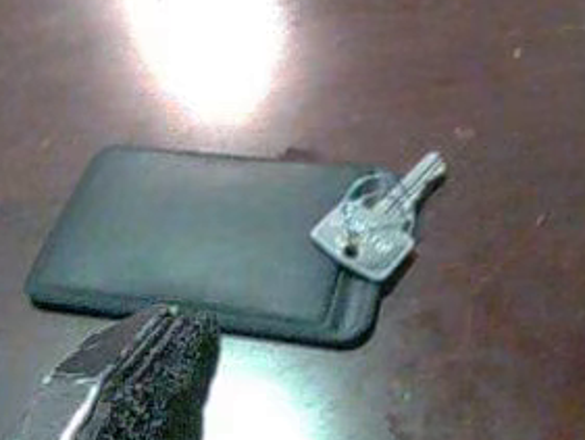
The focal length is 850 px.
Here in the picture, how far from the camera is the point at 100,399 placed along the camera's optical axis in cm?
8.4

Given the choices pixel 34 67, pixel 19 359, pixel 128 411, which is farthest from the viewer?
pixel 34 67

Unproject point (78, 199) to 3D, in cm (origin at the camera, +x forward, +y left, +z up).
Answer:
(28.0, 6.9, 0.7)

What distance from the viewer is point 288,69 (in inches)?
12.32

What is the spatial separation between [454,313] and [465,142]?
0.07m

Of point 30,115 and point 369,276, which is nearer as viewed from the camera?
point 369,276

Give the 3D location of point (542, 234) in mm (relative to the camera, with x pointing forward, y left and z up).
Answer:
(249, -74, -4)

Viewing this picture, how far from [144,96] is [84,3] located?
0.232 ft

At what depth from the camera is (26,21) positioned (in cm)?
35.4

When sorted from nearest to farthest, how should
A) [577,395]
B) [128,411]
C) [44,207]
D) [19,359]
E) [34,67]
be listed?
[128,411] < [577,395] < [19,359] < [44,207] < [34,67]

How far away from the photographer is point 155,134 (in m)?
0.30

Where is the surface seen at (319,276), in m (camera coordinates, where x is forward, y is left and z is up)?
(0.245, -0.008, -0.016)

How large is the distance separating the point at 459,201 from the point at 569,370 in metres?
0.07

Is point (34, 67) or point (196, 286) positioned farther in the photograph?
point (34, 67)

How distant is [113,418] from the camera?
0.08 m

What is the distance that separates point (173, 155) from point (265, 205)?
42 millimetres

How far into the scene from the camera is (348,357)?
232 millimetres

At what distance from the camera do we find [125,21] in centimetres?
34.5

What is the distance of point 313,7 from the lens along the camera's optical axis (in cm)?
33.6

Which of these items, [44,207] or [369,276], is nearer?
[369,276]

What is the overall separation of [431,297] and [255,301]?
0.165ft

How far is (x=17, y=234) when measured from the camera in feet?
0.91

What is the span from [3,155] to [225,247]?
0.317 feet
